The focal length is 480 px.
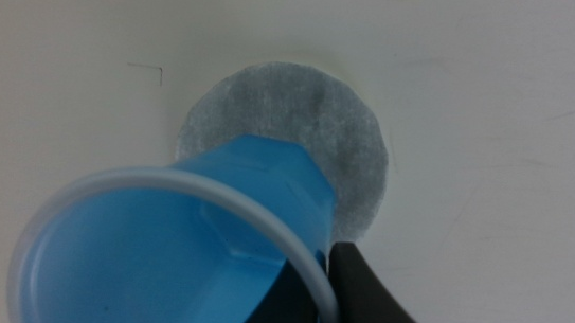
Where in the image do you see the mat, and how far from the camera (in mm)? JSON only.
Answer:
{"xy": [307, 128], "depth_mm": 196}

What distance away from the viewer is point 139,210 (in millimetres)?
171

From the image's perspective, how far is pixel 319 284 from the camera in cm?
9.5

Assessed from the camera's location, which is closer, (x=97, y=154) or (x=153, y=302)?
(x=153, y=302)

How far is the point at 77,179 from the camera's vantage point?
0.207m

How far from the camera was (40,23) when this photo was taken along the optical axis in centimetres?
20.0

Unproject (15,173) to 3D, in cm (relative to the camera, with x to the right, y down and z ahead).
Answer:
(-11.8, 0.5, 20.9)

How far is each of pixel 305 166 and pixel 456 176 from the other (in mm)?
64

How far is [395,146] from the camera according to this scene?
0.200 meters

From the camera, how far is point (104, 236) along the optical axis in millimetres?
163

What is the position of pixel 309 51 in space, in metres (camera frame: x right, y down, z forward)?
(0.009, -0.045, 0.196)

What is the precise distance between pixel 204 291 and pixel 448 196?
107mm

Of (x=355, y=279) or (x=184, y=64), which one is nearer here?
(x=355, y=279)

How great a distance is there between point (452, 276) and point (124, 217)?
0.137 metres

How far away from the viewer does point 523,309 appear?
0.207m

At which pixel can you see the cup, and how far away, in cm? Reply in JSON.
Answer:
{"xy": [179, 256], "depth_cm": 17.0}

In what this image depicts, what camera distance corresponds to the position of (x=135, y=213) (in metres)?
0.170

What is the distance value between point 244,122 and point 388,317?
0.419 feet

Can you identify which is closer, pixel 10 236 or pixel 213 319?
pixel 213 319
